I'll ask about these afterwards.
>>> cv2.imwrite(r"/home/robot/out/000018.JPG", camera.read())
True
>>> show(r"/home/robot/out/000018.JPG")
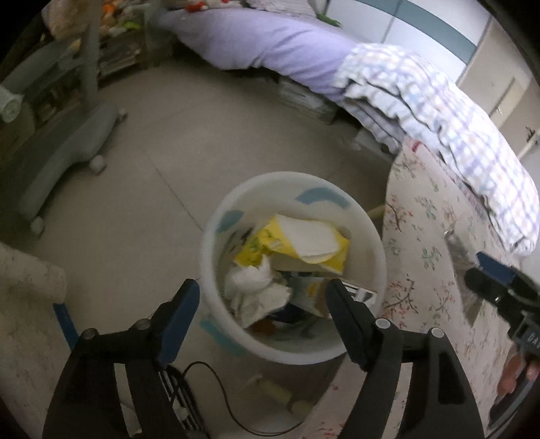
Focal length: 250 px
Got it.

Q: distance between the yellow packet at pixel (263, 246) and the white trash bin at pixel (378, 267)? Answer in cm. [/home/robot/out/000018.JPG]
12.3
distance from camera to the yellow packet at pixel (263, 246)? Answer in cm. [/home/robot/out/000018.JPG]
20.3
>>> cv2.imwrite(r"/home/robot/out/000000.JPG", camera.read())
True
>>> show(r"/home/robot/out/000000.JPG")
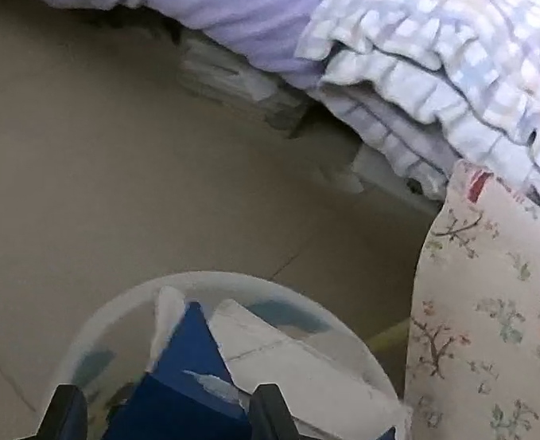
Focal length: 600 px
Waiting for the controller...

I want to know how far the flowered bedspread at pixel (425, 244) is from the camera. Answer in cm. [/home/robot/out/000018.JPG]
20.2
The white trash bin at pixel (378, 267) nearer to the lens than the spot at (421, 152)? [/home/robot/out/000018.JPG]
yes
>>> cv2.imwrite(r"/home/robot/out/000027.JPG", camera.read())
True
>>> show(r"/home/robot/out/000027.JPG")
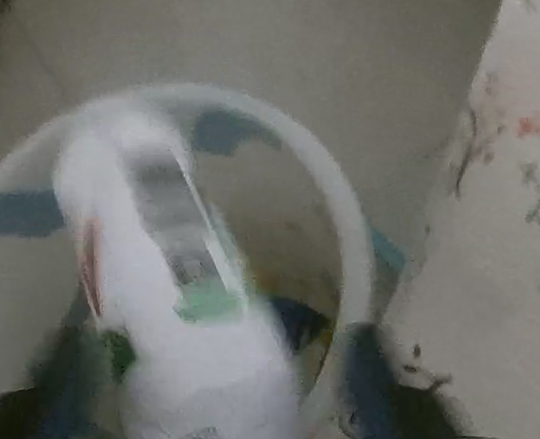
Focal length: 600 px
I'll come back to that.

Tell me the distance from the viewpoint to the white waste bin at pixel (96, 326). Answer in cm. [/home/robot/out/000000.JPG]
20.4
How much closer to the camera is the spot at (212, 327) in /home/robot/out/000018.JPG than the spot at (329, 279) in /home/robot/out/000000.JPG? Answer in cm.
44.9
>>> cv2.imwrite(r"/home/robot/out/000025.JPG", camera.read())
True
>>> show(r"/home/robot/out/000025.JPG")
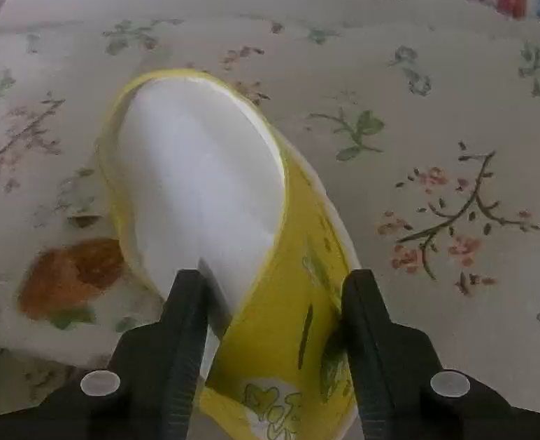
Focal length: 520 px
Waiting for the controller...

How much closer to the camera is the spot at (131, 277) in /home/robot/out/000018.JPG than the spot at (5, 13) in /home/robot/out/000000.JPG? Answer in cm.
58.1
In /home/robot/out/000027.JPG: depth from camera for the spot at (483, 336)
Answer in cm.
16.2
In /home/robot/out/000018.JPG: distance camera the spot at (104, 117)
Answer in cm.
49.9
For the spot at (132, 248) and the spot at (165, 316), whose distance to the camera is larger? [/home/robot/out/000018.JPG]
spot at (132, 248)
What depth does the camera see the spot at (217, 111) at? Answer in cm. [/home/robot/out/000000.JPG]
95.5
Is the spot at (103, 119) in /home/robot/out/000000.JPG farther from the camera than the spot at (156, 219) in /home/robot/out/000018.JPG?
yes
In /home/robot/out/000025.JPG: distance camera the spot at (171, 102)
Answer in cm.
10.8
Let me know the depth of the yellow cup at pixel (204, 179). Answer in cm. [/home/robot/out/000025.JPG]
10.3
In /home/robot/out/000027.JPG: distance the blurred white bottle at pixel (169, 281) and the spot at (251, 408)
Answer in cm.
2.4
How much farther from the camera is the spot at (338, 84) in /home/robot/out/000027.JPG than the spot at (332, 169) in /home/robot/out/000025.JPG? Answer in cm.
44.4
